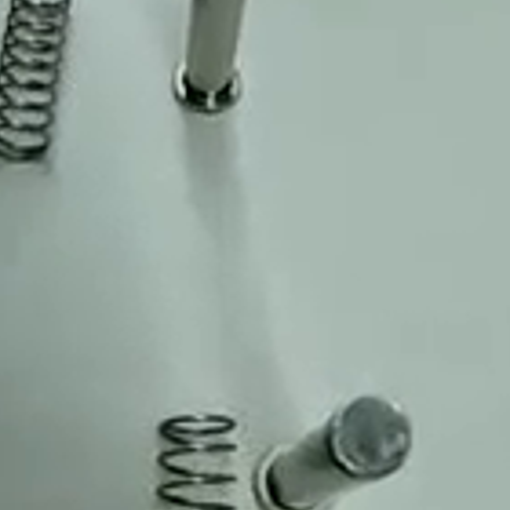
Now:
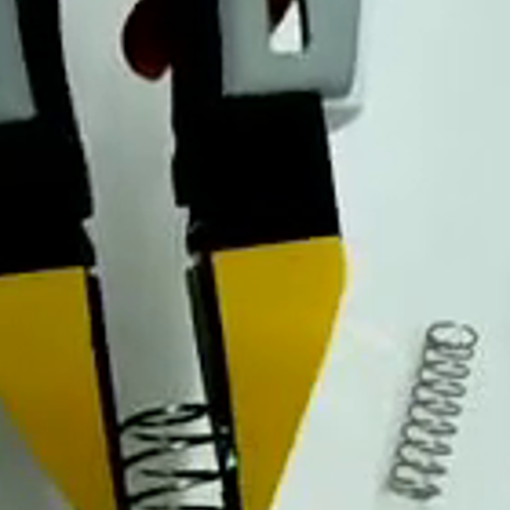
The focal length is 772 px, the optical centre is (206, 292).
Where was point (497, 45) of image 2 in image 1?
out of view
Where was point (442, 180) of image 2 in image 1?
out of view
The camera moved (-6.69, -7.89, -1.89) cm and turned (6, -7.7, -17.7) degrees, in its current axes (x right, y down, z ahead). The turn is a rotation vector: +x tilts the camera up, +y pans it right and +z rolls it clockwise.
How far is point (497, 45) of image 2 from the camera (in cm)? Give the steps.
Same point in image 1: out of view, so can't triangulate
Estimated depth ≈ 28.4 cm
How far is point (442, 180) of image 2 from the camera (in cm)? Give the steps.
Same point in image 1: out of view, so can't triangulate
Estimated depth ≈ 25.2 cm
